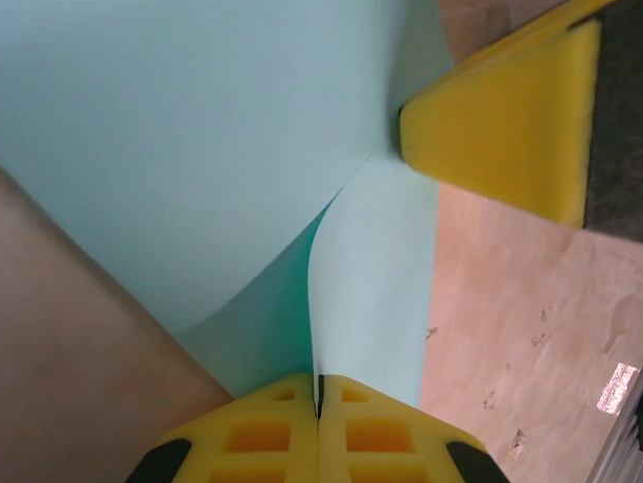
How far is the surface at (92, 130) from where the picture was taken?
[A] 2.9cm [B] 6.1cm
B
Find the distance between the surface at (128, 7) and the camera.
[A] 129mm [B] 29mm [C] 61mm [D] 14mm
C
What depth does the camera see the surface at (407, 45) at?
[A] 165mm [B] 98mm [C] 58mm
B
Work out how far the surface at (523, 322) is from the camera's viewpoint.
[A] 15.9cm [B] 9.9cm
A
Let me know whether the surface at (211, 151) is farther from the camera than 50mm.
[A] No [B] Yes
B
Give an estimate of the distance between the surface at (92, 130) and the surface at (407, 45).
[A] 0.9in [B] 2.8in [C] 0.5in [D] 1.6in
B
